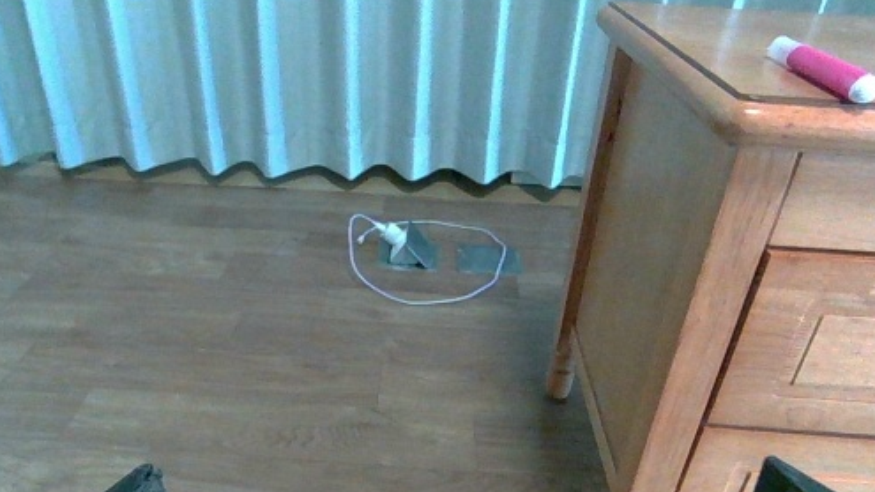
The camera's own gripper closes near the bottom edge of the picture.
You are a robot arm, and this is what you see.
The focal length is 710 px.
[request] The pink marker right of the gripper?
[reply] Yep
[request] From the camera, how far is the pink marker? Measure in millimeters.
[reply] 406 millimeters
